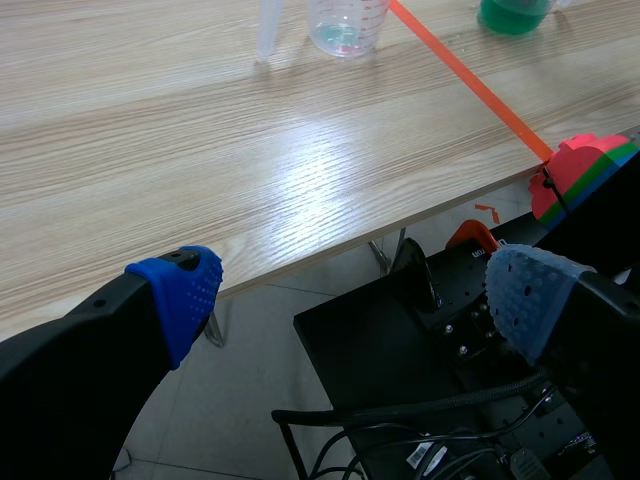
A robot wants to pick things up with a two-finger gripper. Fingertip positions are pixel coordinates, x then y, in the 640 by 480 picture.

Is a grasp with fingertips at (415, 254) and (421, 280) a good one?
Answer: No

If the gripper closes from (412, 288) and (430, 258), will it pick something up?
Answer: Yes

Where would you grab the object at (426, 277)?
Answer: [[410, 277], [431, 267]]

